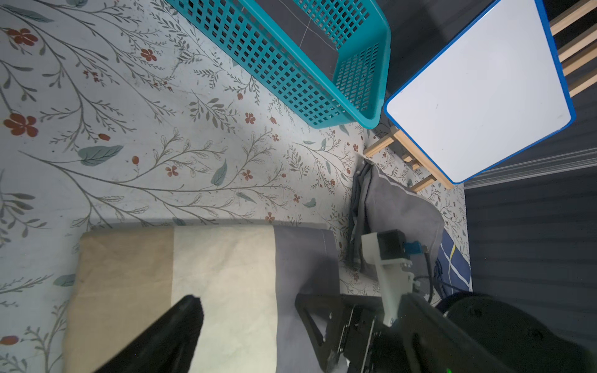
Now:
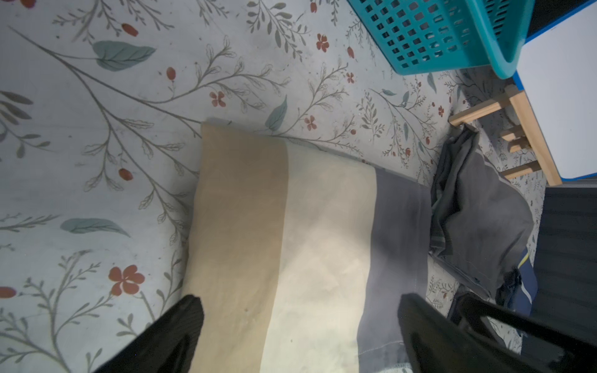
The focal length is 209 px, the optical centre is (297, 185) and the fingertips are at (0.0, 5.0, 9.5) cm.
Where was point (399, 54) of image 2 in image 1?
[309, 117]
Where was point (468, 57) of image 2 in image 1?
[347, 117]
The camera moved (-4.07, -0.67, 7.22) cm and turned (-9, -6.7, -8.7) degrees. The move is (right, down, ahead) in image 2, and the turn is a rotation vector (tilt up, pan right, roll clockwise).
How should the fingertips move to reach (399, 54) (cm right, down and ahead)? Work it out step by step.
Match in image 1: (309, 117)
Lens distortion: small
Without the rotation = (309, 117) rotated by (9, 6.7, 8.7) degrees = (349, 82)
Parallax in x = 349 − 399 = -50 px
Pixels from centre = 349 − 297 = 52 px
Depth = (focal length × move right − pixels from centre × move ahead) ÷ parallax = (209 × (-4.07) − 52 × 7.22) ÷ (-50) = (-850.63 − 375.44) ÷ (-50) = -1226.07 ÷ (-50) = 24.5 cm
Right of the camera ≈ 12.0 cm
Down from the camera ≈ -14.3 cm
From the fingertips = (right, down, depth) − fingertips = (12.0, -14.3, 24.5) − (0.0, 5.0, 9.5) = (12.0, -19.3, 15.0) cm
Between the fingers? no
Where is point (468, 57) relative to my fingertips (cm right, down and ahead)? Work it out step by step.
Match in image 1: (347, 117)
Lens distortion: small
Without the rotation = (347, 117) rotated by (9, 6.7, 8.7) degrees = (392, 86)
Parallax in x = 392 − 468 = -76 px
Pixels from centre = 392 − 297 = 95 px
Depth = (focal length × move right − pixels from centre × move ahead) ÷ parallax = (209 × (-4.07) − 95 × 7.22) ÷ (-76) = (-850.63 − 685.9) ÷ (-76) = -1536.53 ÷ (-76) = 20.2 cm
Right of the camera ≈ 16.6 cm
Down from the camera ≈ -11.6 cm
From the fingertips = (right, down, depth) − fingertips = (16.6, -11.6, 20.2) − (0.0, 5.0, 9.5) = (16.6, -16.6, 10.7) cm
Between the fingers? no
